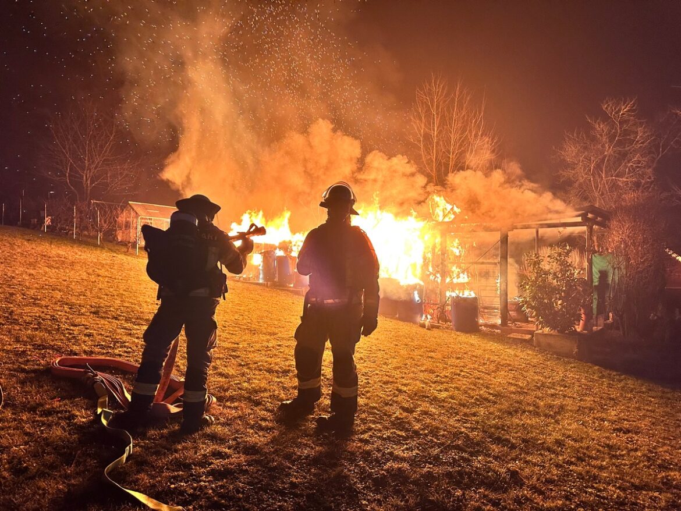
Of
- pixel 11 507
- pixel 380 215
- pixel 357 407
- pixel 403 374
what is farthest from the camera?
pixel 380 215

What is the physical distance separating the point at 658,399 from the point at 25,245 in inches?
816

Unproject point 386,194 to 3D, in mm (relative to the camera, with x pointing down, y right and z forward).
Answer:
(-2905, 2182, 17625)

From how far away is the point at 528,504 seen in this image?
2.91 metres

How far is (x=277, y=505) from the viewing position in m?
2.57

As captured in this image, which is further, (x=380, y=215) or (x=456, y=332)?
(x=380, y=215)

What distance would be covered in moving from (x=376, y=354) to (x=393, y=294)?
6.10 meters

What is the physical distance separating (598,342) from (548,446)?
874 centimetres

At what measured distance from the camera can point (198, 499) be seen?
8.32 feet

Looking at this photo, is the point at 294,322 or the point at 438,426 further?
the point at 294,322

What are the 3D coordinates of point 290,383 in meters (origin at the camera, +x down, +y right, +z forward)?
(1.76, -0.69, 5.07)

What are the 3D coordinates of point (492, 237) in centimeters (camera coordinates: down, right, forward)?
(-90, 768, 1862)

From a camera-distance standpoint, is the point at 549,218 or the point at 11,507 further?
the point at 549,218

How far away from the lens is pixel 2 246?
14203 mm

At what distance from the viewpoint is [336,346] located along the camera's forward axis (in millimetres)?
3906

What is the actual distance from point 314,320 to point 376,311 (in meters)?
0.69

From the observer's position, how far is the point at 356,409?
389 cm

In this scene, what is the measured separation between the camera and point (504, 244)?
1218 cm

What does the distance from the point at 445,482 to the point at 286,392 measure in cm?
227

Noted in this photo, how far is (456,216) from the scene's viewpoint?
43.3ft

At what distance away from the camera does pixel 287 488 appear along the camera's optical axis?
2.76 meters

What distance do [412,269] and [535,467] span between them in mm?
12004

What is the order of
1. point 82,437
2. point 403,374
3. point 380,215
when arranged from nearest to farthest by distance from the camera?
point 82,437
point 403,374
point 380,215
